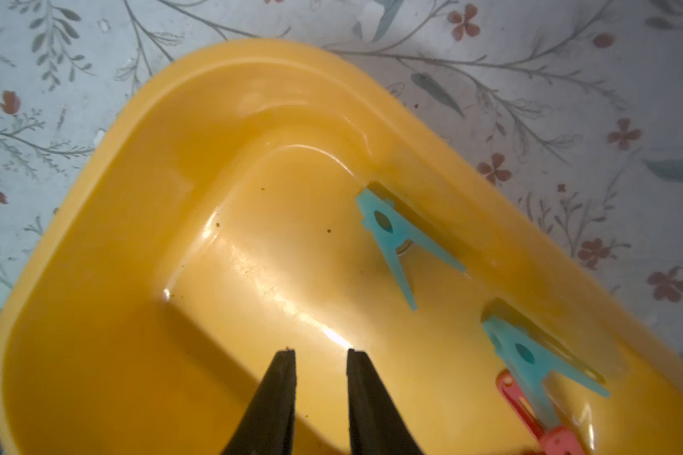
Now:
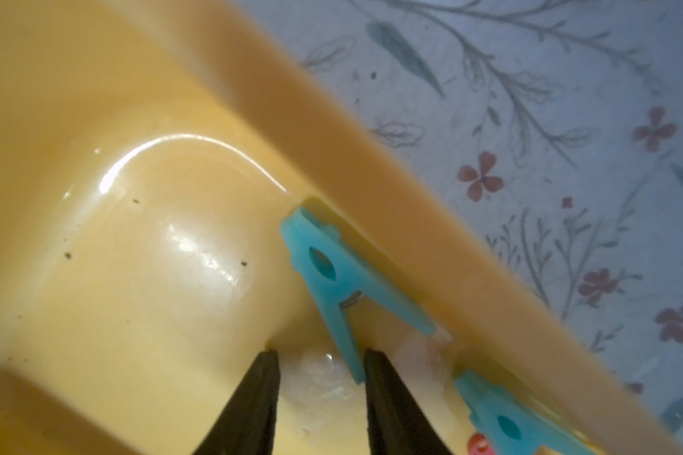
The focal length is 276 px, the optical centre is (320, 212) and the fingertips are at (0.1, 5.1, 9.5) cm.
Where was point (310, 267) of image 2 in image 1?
[375, 224]
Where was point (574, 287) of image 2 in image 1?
[574, 253]
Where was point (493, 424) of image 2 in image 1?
[512, 350]
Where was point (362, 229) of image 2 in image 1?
[409, 204]
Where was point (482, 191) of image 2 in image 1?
[495, 180]
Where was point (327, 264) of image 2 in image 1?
[387, 222]
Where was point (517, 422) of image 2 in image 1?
[531, 349]
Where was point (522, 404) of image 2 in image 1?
[535, 337]
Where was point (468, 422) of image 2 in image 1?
[494, 352]
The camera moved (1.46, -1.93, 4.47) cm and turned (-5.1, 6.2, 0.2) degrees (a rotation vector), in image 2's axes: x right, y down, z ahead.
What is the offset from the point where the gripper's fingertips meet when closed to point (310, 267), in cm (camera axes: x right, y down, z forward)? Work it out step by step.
Match in image 1: (375, 224)
Lens distortion: small
Without the rotation = (375, 224) rotated by (5.1, -6.2, -0.2) degrees = (344, 199)
Shift in y = 199 - 267 = -68 px
Pixels from centre = 199 - 212 = -13 px
Depth = (focal length * move down - pixels from centre * move ahead) / shift = (276 * (-1.93) - (-13) * 4.47) / (-68) = (-532.68 - (-58.11)) / (-68) = -474.57 / (-68) = 7.0 cm
Right of the camera = (x - centre x) * depth / focal length = (310 - 320) * 7.0 / 276 = -0.3 cm
Down from the camera = (y - centre y) * depth / focal length = (267 - 212) * 7.0 / 276 = 1.4 cm
From the fingertips = (right, down, depth) - fingertips = (-0.3, 1.4, 7.0) - (0.1, 5.1, 9.5) = (-0.4, -3.7, -2.5) cm
Between the fingers? no
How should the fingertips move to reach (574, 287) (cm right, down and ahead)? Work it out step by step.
Match in image 1: (574, 253)
Lens distortion: small
Without the rotation = (574, 253) rotated by (5.1, -6.2, -0.2) degrees = (522, 225)
Shift in y = 225 - 287 = -62 px
Pixels from centre = 225 - 212 = 13 px
Depth = (focal length * move down - pixels from centre * move ahead) / shift = (276 * (-1.93) - 13 * 4.47) / (-62) = (-532.68 - 58.11) / (-62) = -590.79 / (-62) = 9.5 cm
Right of the camera = (x - centre x) * depth / focal length = (574 - 320) * 9.5 / 276 = 8.7 cm
Down from the camera = (y - centre y) * depth / focal length = (287 - 212) * 9.5 / 276 = 2.6 cm
From the fingertips = (right, down, depth) - fingertips = (8.7, 2.6, 9.5) - (0.1, 5.1, 9.5) = (8.6, -2.5, 0.0) cm
Between the fingers? no
